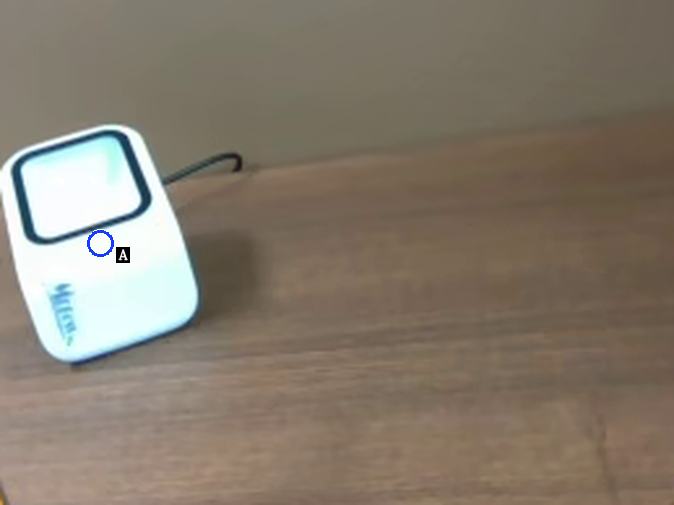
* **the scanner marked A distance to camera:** 45.2 cm
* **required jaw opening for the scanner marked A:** 9.0 cm
